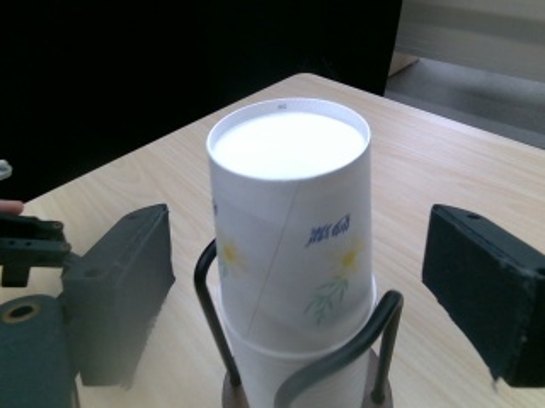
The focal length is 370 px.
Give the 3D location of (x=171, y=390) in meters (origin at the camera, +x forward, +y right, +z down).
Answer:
(0.255, -0.071, 0.130)

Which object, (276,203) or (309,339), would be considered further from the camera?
(309,339)

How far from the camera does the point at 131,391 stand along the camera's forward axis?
25.7cm

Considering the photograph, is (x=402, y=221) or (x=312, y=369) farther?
(x=402, y=221)

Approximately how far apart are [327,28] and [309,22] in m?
0.090

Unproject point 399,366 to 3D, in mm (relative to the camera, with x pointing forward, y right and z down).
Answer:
(253, 86, 111)

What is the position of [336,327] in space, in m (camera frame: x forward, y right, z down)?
(0.143, 0.025, 0.048)

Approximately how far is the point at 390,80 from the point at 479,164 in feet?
6.107

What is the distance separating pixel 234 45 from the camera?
36.23 inches

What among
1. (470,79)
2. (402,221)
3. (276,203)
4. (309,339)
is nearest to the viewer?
(276,203)

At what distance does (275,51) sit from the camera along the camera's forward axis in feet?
3.373

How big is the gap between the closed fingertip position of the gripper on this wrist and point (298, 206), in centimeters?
0.6

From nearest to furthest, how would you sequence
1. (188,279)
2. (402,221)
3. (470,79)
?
(188,279) → (402,221) → (470,79)

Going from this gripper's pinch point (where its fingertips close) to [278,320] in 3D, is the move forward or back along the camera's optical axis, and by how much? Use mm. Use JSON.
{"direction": "forward", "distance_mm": 25}

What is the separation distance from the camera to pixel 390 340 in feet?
0.596

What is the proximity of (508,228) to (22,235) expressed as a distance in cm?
39.9

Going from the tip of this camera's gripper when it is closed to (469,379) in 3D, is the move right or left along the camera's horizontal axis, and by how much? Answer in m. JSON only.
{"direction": "right", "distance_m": 0.122}

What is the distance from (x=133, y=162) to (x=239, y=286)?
0.390 metres

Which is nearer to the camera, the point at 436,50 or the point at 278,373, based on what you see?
the point at 278,373

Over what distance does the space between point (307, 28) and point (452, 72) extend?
4.480 ft

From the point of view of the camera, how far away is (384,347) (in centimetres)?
18.7

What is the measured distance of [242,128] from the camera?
13.4 centimetres

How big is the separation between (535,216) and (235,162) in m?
0.339

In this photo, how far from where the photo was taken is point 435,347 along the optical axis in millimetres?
260

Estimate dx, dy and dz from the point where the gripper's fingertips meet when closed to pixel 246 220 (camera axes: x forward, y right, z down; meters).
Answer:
(0.006, -0.015, -0.001)

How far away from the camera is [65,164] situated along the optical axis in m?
0.760

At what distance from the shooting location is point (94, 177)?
1.524 ft
